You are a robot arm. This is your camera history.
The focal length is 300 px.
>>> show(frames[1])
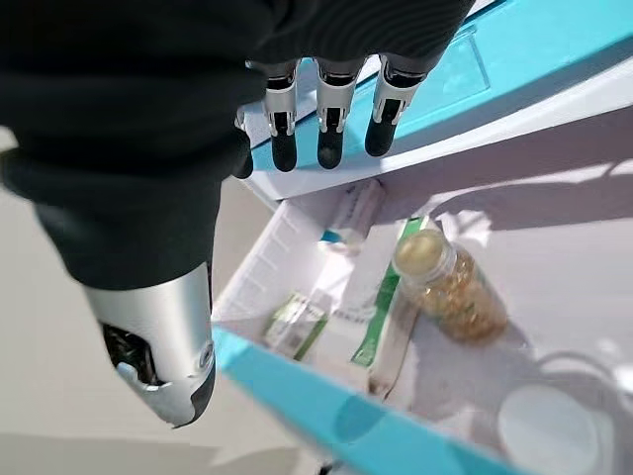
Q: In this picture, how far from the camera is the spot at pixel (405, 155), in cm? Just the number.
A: 23.6
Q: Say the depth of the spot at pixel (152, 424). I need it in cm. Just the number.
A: 56.8
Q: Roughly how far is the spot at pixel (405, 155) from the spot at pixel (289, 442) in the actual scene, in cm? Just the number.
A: 77.4
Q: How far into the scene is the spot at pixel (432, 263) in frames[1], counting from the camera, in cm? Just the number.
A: 20.5
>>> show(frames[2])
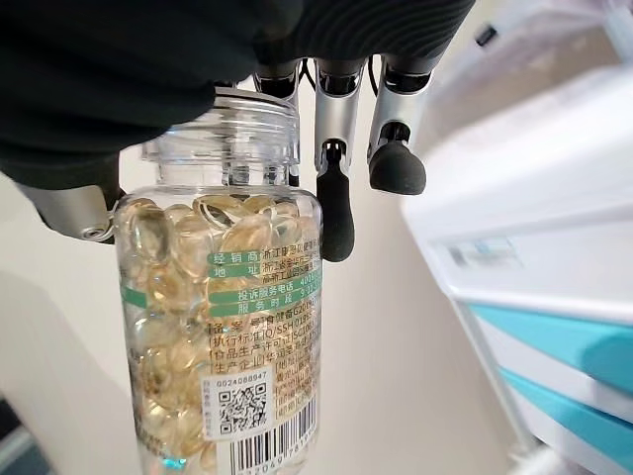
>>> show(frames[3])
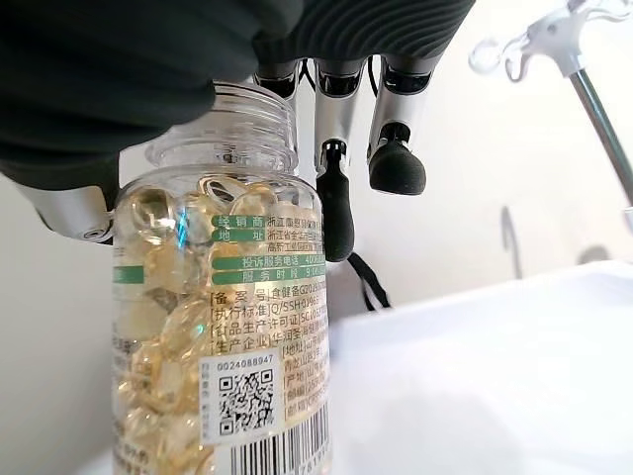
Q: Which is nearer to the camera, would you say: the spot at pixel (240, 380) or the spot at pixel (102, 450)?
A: spot at pixel (240, 380)
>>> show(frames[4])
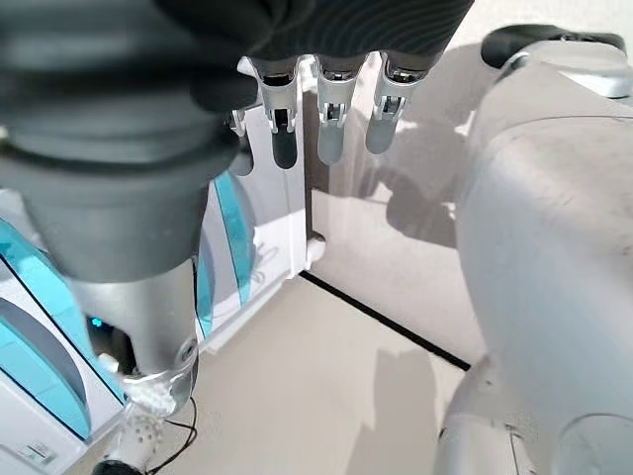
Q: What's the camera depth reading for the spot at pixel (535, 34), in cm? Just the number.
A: 53.4
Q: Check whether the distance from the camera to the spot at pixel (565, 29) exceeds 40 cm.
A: yes
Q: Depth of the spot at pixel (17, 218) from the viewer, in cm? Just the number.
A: 37.7
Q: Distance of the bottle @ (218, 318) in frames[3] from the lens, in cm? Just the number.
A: 7.3
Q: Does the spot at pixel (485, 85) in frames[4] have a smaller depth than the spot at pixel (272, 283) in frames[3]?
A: no
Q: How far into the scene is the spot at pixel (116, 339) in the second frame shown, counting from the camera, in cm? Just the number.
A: 52.4
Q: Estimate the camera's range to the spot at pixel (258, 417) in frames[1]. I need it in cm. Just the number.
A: 70.0
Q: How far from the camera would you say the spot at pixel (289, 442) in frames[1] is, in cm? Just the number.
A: 75.0
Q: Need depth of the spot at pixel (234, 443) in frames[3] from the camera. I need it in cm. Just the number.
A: 7.1
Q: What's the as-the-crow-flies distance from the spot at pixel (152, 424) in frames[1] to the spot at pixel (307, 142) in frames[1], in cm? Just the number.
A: 59.7
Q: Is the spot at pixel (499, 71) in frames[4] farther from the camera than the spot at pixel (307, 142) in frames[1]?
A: yes
